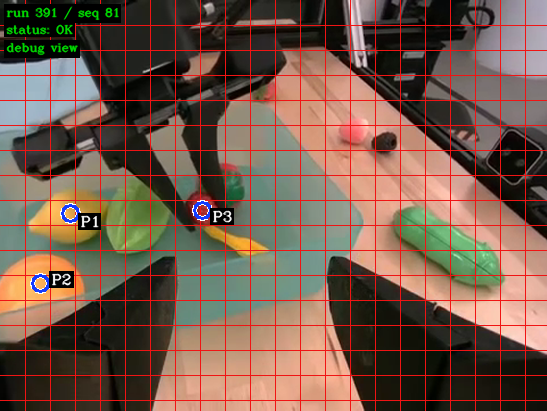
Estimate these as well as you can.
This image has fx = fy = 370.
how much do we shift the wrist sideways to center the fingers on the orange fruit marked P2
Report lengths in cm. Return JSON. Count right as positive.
{"right_cm": -11.6}

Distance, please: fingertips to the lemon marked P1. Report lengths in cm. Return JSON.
{"answer_cm": 21.5}

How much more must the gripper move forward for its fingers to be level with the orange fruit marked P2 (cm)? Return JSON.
{"answer_cm": 9.0}

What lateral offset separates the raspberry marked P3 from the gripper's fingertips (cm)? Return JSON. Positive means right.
{"right_cm": -2.3}

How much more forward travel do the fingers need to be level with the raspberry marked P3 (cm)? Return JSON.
{"answer_cm": 13.8}

